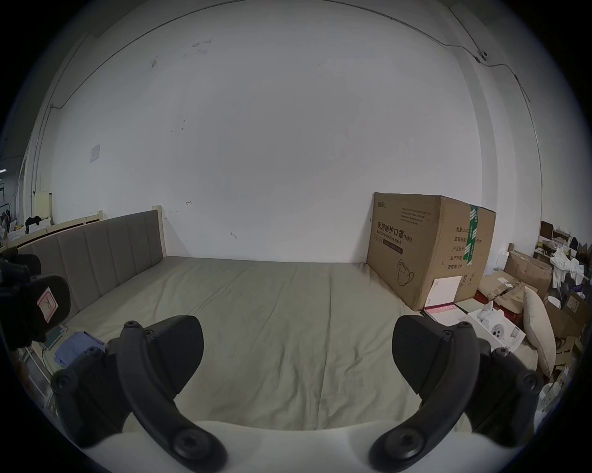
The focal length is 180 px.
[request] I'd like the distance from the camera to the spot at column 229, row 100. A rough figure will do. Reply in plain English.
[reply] The camera is 89 centimeters from the spot at column 229, row 100.
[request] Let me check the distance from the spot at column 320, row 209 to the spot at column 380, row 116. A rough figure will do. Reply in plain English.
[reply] Approximately 80 centimeters.
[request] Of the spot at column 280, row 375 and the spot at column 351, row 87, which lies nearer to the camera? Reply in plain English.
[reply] the spot at column 280, row 375
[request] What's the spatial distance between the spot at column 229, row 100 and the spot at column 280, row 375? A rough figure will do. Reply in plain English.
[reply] Looks like 144 centimeters.
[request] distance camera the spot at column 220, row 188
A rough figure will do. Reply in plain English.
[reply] Somewhere near 103 centimeters.
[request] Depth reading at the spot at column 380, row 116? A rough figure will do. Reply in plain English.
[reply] 93 centimeters, roughly.
